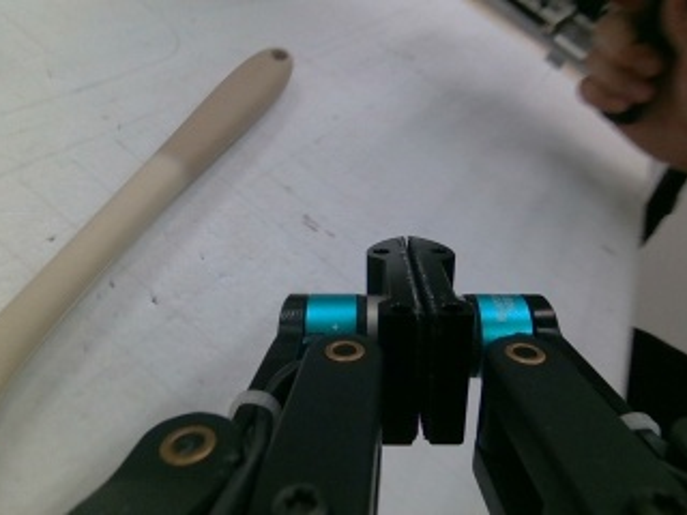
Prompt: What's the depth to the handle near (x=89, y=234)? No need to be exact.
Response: 161 mm

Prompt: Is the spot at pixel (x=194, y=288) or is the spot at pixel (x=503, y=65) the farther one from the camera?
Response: the spot at pixel (x=503, y=65)

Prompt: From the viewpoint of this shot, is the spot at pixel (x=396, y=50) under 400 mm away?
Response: yes

